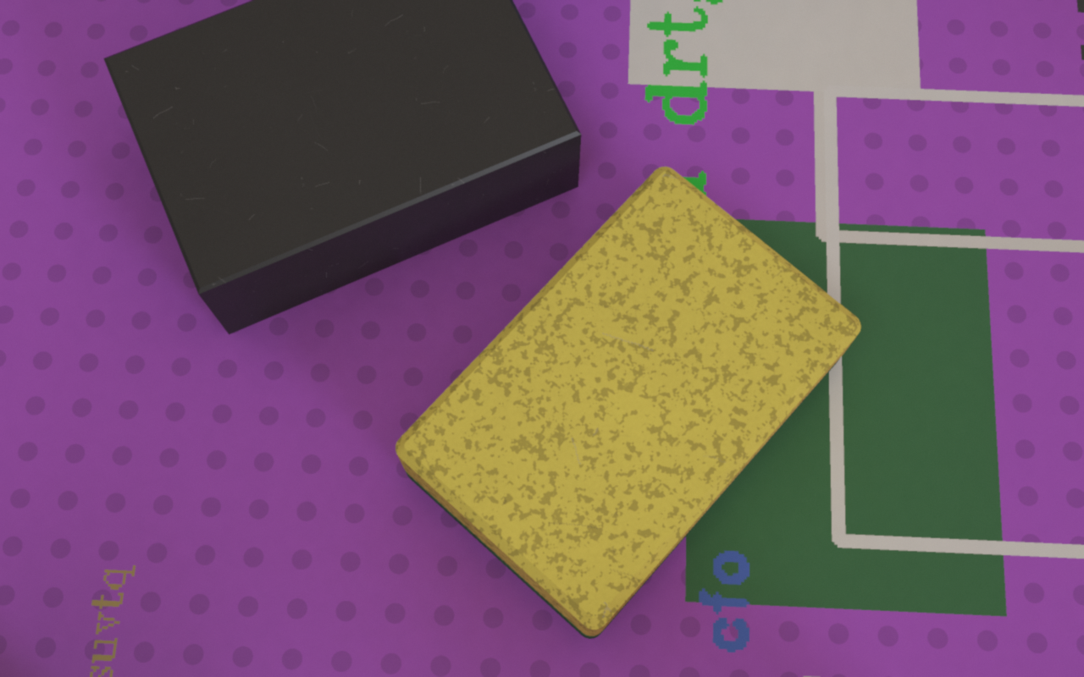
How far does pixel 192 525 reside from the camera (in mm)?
296

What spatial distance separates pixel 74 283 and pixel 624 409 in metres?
0.134

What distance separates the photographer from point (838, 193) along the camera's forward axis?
319 millimetres

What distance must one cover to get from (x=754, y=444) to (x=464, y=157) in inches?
3.41

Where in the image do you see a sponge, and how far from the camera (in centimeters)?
(626, 399), 27.7 centimeters

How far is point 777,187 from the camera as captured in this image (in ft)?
1.047

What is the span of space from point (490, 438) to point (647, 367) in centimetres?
3.6

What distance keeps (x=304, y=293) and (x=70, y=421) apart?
0.060m

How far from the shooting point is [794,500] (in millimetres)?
297

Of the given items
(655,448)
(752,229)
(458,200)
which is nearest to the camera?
(655,448)

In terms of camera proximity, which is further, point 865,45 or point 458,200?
point 865,45

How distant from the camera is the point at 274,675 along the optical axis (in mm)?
286

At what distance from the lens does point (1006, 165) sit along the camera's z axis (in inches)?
12.62

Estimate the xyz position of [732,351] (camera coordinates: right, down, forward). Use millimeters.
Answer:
(40, 3, 280)

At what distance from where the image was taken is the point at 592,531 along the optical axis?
269mm

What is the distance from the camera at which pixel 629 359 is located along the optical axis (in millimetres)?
280

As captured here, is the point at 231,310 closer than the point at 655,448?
No

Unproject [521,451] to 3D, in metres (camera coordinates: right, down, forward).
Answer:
(-0.004, 0.023, 0.274)
